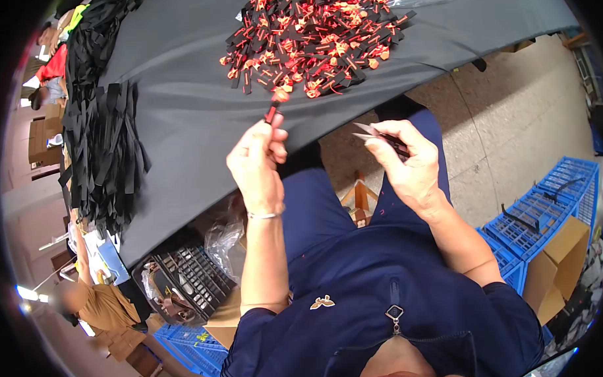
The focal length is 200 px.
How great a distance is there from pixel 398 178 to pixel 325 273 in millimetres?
227

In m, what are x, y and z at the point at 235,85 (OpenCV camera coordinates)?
(-0.118, -0.178, 0.307)

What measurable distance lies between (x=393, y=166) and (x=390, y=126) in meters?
0.047

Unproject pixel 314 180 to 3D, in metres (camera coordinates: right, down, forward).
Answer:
(0.026, -0.017, 0.415)

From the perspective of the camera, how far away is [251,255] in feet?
0.937

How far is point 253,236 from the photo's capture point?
271mm

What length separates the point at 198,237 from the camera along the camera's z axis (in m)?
0.826

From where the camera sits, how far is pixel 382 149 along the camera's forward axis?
0.695ft

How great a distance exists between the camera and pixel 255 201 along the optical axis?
246 millimetres

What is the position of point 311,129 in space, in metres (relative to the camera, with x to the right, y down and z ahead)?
(0.015, -0.088, 0.295)

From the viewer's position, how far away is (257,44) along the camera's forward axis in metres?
0.251

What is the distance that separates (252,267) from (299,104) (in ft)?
0.851

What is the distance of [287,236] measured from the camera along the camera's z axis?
41.6 centimetres

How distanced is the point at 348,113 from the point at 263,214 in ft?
0.608

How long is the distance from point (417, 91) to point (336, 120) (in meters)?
0.878

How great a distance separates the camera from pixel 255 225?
262mm

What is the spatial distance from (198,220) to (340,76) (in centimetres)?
88.2

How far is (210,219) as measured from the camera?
87.8 centimetres
